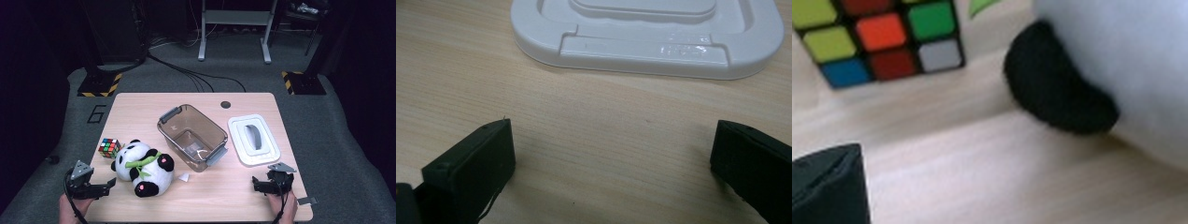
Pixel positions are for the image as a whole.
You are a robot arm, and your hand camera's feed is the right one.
true distance the spot at pixel (1039, 223) to the spot at pixel (1045, 54)	0.06 metres
the spot at pixel (882, 151) depth from viewpoint	0.19 metres
sensor-to-spot at pixel (1133, 21) distance	0.12 metres
sensor-to-spot at pixel (875, 63) distance	0.20 metres
the spot at pixel (1039, 223) camera range	0.17 metres
the spot at pixel (1133, 21) ↔ the spot at pixel (1124, 146) distance	0.07 metres
d(the spot at pixel (882, 151), the spot at pixel (875, 63))	0.03 metres
